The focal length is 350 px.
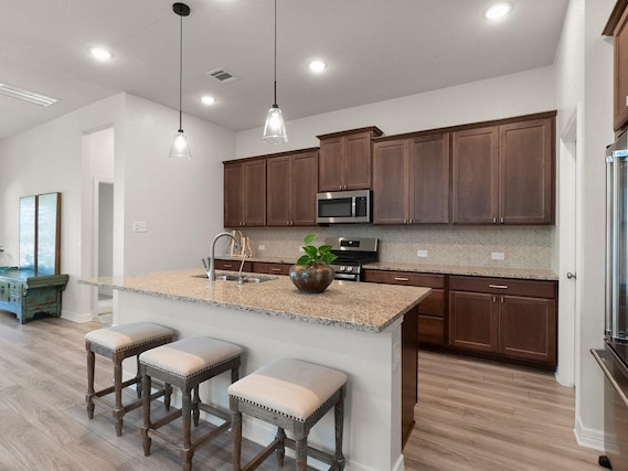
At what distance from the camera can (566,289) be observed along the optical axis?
9.29 ft

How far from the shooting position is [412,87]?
13.0ft

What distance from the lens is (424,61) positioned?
3.36m

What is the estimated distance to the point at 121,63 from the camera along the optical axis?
3.40m

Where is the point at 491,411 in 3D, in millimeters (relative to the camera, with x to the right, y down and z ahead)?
(1228, 1222, 2405)

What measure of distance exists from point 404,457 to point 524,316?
1.89m

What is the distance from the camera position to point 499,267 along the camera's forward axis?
12.1 feet

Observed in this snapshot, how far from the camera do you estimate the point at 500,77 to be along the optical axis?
3705 millimetres

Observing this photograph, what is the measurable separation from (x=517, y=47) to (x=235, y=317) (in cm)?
334

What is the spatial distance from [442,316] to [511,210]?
4.04 ft

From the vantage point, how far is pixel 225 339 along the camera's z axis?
2165 mm

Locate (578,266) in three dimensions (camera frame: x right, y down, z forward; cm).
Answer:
(154, 18, 203)

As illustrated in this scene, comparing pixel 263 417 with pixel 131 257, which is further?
pixel 131 257

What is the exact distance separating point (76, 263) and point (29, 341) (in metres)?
1.20

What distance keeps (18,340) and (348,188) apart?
4.25m

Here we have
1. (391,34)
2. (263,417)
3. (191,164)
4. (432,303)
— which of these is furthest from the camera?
(191,164)

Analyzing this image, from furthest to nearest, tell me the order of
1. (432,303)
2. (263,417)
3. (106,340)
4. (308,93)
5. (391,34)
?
(308,93), (432,303), (391,34), (106,340), (263,417)

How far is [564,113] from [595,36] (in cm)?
93

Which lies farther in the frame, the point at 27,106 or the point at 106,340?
the point at 27,106

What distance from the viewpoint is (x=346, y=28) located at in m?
2.83

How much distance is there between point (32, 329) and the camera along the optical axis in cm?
444

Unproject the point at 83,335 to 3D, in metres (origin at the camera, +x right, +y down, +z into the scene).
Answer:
(-2.82, 1.23, 4.19)

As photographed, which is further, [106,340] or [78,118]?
[78,118]
